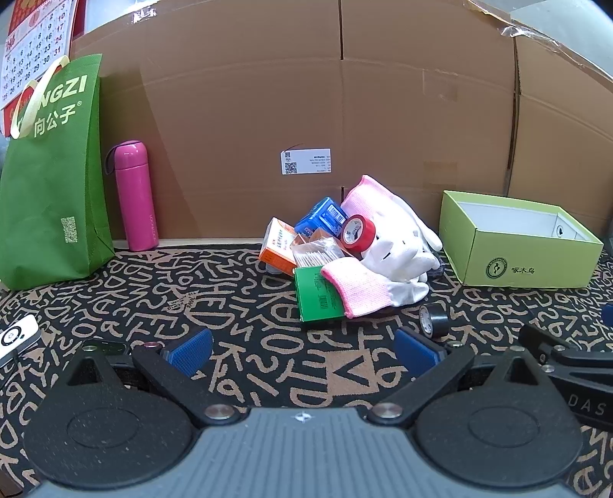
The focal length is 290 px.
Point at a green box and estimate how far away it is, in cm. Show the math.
Location: (317, 293)
Endpoints: (314, 266), (323, 320)
Apparent size = sqrt((323 - 314)^2 + (320 - 266)^2) = 55 px
True size: about 6.0 cm
Distance from the camera = focal length * true size / apparent size = 290 * 6.0 / 55 = 31.6 cm
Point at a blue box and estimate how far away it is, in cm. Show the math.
Location: (320, 216)
Endpoints: (310, 211), (336, 237)
Apparent size = sqrt((336 - 310)^2 + (237 - 211)^2) = 37 px
True size: about 5.4 cm
Distance from the camera = focal length * true size / apparent size = 290 * 5.4 / 37 = 42.3 cm
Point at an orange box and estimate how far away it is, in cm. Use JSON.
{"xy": [277, 245], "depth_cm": 39.0}
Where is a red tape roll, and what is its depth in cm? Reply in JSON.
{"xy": [358, 233], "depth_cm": 38.2}
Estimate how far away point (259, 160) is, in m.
0.453
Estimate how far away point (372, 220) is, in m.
0.378
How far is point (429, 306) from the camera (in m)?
0.288
